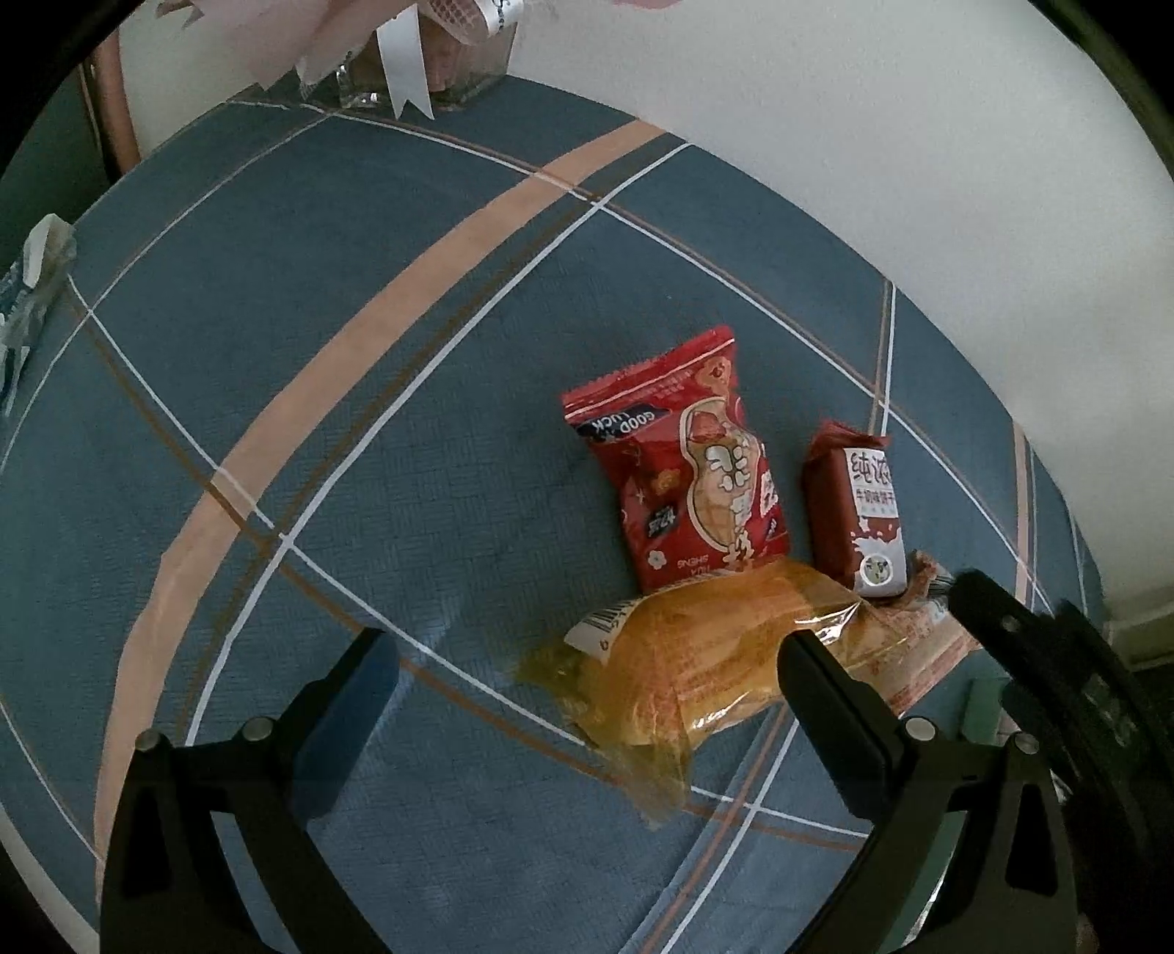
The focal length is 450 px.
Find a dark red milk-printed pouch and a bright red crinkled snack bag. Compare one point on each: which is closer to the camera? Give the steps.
Dark red milk-printed pouch: pixel (853, 521), depth: about 15.8 cm
Bright red crinkled snack bag: pixel (662, 422), depth: about 13.2 cm
Compare the depths: 13.2 < 15.8
Answer: bright red crinkled snack bag
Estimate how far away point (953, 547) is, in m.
0.205
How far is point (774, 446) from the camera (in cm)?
18.7
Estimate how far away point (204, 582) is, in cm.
11.5
